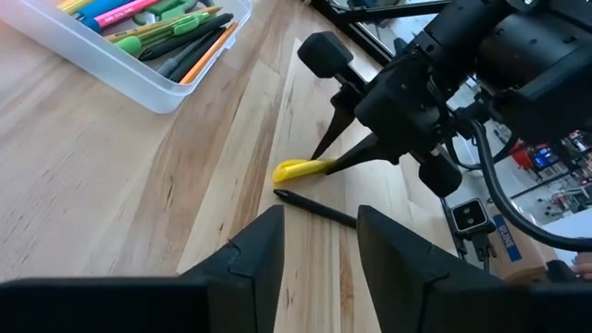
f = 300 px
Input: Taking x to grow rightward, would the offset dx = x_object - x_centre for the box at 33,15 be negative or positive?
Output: negative
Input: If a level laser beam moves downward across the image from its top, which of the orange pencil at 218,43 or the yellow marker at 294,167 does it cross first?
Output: the orange pencil
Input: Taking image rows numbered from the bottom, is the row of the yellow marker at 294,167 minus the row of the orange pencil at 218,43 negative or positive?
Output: negative
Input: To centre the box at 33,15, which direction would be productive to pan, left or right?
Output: left
